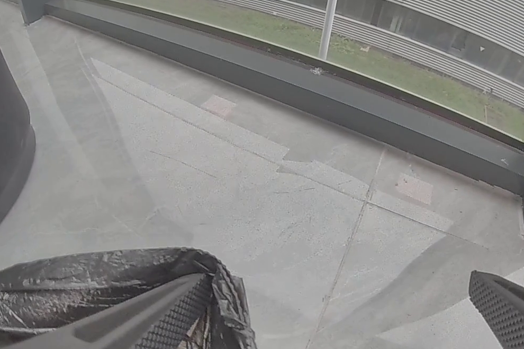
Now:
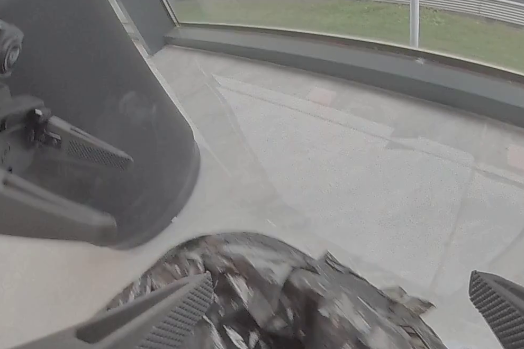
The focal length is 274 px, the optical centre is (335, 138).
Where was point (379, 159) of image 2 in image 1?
[251, 182]
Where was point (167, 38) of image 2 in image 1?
[47, 7]
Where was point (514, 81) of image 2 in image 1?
[420, 107]
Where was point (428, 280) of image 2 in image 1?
[304, 346]
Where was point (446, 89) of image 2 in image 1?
[344, 106]
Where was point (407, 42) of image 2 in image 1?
[306, 48]
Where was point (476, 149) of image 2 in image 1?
[371, 179]
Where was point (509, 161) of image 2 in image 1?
[409, 196]
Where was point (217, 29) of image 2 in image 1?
[103, 4]
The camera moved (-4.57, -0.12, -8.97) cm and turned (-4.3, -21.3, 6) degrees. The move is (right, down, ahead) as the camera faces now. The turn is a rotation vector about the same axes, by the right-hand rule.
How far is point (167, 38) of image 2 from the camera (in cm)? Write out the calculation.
Match in image 1: (47, 7)
Lens distortion: too large to triangulate
Depth by eye ≈ 92.3 cm
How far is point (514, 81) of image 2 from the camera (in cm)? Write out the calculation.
Match in image 1: (420, 107)
Lens distortion: too large to triangulate
Depth by eye ≈ 47.7 cm
